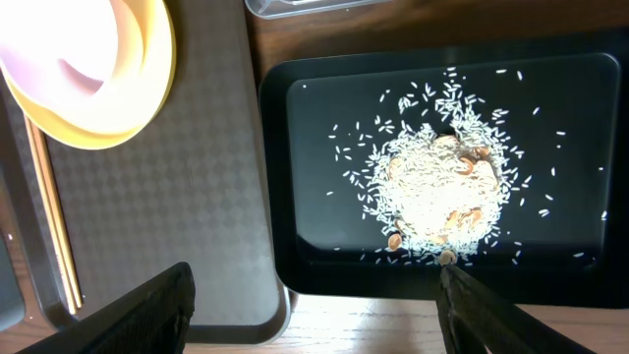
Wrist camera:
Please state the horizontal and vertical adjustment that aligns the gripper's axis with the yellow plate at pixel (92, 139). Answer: 216 mm left, 25 mm down.
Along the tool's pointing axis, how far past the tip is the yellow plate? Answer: Around 223 mm.
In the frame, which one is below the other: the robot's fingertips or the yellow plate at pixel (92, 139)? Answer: The robot's fingertips.
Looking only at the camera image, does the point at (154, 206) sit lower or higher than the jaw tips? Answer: Higher.
